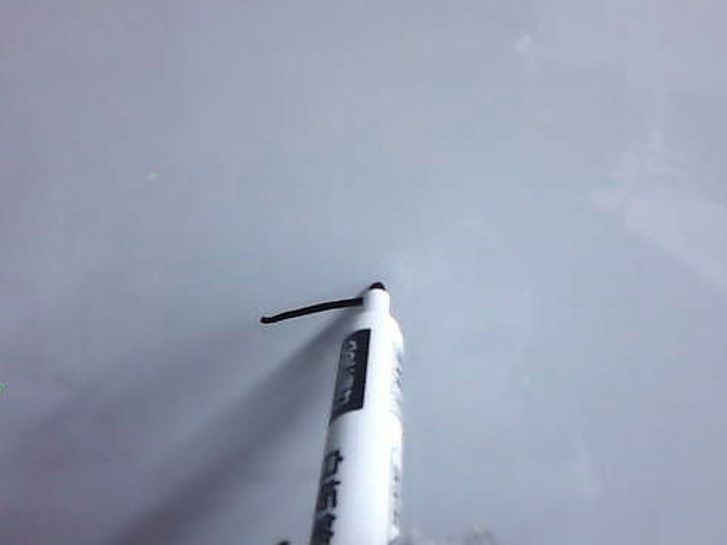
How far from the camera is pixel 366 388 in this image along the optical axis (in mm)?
131

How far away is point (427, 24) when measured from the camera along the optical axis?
17.2 cm

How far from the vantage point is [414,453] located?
20.1 centimetres

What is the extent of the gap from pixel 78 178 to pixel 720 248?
6.87 inches

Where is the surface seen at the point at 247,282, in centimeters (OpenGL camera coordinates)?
(-3.3, -0.3, -19.5)

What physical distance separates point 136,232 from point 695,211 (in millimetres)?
152

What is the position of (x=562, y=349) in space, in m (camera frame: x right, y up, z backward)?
(0.057, -0.022, -0.189)

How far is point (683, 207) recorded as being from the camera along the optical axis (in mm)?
174

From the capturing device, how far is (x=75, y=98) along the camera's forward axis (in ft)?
0.61

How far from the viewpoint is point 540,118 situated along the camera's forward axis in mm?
174

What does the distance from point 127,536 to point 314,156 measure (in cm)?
13.0

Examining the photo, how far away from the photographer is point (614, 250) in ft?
0.59

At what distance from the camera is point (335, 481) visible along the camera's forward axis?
11.3 cm

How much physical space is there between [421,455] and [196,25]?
0.441ft
